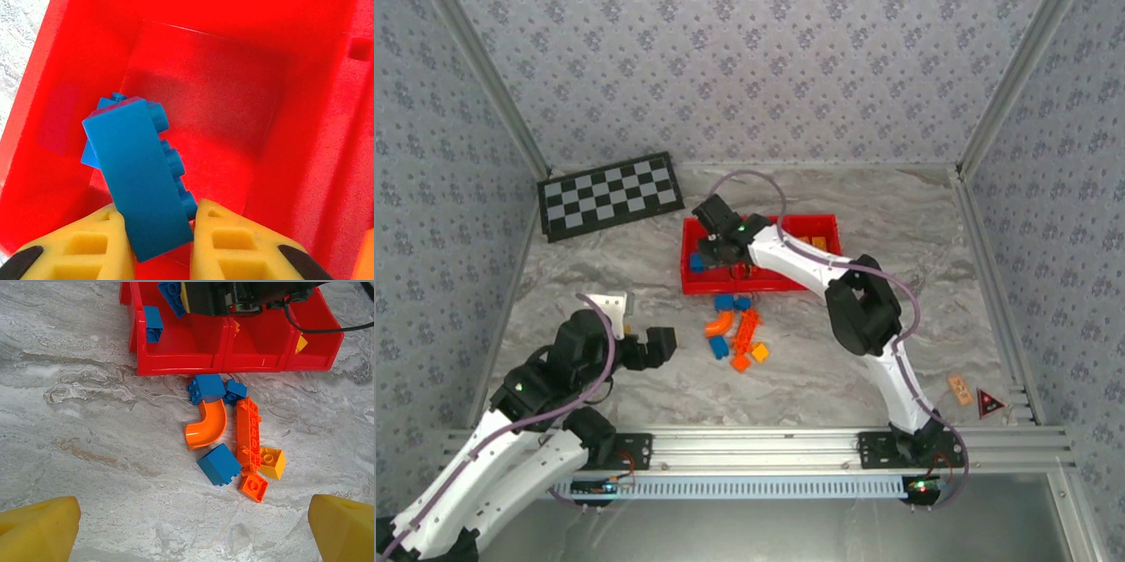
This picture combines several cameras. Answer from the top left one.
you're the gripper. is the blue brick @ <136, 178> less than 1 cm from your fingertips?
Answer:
No.
